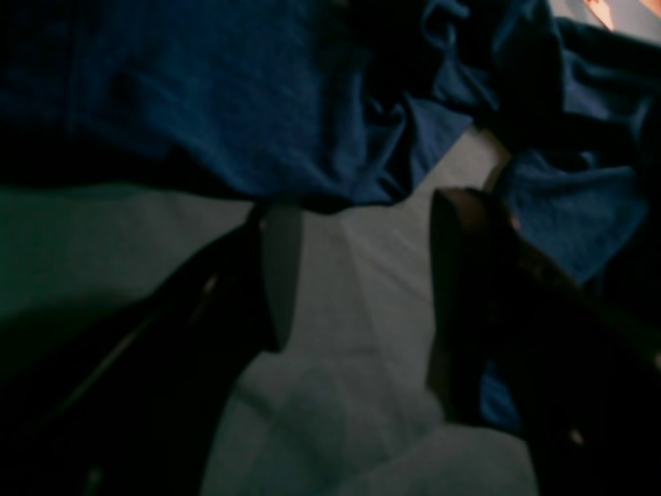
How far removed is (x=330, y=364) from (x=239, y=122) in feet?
0.328

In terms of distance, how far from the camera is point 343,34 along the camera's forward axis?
198mm

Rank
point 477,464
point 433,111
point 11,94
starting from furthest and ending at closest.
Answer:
1. point 433,111
2. point 477,464
3. point 11,94

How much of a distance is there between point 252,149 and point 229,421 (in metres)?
0.098

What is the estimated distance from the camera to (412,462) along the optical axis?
143 mm

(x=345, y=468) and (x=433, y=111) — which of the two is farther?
(x=433, y=111)

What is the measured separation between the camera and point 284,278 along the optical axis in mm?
103

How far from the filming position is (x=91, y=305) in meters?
0.115

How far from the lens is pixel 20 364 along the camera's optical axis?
0.104 meters

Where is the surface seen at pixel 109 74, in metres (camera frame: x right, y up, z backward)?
(-0.070, 0.055, -0.129)

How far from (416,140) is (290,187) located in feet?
0.261

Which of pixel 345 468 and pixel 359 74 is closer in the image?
pixel 345 468

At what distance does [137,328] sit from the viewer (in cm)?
6.6

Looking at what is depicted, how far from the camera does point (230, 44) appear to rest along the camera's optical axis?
0.162 metres

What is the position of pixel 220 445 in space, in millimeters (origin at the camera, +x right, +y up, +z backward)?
(-33, -60, -117)

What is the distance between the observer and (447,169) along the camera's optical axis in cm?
21.0

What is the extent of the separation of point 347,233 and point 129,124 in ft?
0.283

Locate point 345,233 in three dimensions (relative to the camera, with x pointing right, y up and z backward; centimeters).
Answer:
(0.7, 0.6, -16.4)

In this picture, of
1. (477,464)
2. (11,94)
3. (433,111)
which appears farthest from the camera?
(433,111)

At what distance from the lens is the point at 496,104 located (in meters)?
0.241

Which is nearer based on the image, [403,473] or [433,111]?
[403,473]

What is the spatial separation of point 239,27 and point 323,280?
11.3 centimetres
